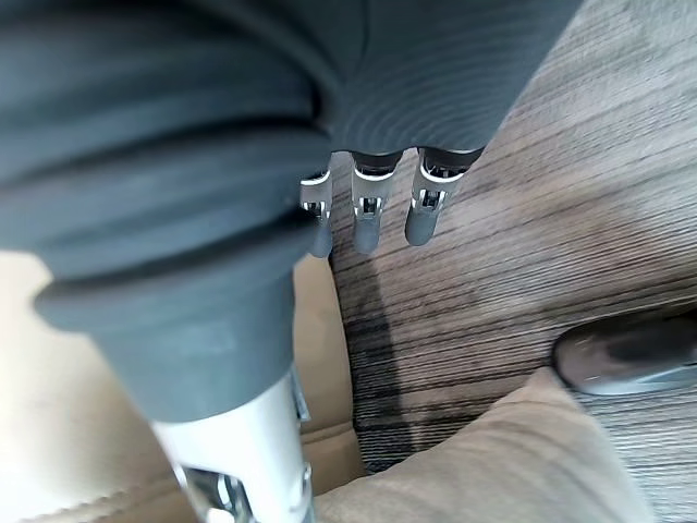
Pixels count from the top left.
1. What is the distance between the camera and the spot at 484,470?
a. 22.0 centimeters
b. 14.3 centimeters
a
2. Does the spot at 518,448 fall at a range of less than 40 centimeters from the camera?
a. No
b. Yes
b
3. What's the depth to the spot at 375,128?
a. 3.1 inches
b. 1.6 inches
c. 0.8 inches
a
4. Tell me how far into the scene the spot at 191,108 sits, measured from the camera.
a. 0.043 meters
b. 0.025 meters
a
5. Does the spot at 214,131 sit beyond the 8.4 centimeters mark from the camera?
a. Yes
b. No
b
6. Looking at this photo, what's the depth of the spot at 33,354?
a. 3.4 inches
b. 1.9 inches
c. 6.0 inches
c
